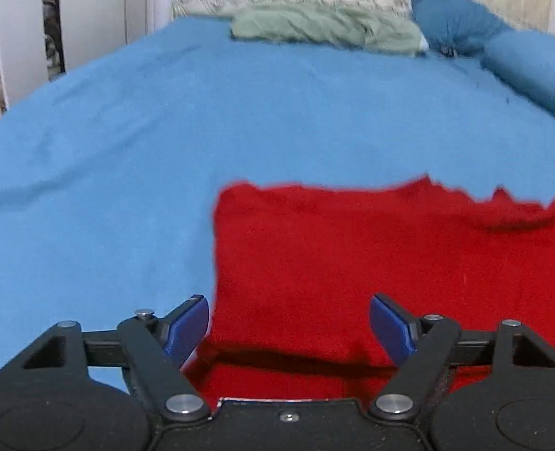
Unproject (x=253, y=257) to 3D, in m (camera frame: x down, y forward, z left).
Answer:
(0.021, 0.238, 0.016)

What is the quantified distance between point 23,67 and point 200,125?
615 millimetres

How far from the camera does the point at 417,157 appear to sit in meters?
0.40

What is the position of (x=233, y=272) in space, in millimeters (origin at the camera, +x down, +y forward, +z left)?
(30, 224, 28)

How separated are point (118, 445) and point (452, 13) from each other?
61.87 inches

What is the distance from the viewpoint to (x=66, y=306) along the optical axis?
0.20 m

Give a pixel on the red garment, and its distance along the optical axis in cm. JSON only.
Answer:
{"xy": [413, 271], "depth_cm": 23.5}

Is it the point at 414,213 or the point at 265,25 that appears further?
the point at 265,25

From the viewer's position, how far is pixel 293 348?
0.18 m

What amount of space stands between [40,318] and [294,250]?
0.18m

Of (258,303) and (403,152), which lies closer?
(258,303)

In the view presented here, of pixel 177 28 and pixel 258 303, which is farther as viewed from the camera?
pixel 177 28

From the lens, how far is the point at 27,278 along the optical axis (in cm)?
20.6

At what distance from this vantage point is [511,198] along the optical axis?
314mm

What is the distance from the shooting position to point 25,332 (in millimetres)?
174

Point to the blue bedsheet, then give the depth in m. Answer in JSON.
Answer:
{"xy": [103, 152], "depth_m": 0.355}

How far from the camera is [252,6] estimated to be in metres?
1.05

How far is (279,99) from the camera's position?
20.64 inches

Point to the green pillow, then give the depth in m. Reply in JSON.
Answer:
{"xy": [323, 26], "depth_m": 1.007}

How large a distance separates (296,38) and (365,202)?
35.89 inches
